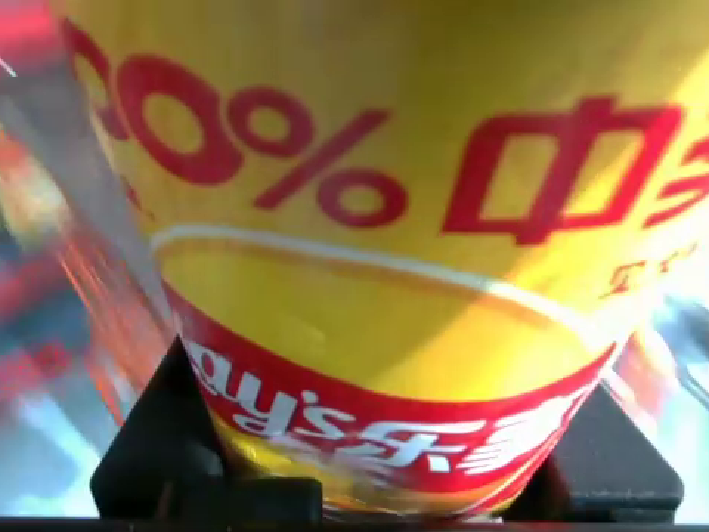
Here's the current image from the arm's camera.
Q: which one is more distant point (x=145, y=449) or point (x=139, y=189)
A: point (x=145, y=449)
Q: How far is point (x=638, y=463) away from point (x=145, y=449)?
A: about 7.8 cm
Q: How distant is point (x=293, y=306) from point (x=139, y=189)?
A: about 2.0 cm
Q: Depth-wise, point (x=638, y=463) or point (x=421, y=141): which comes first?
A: point (x=421, y=141)
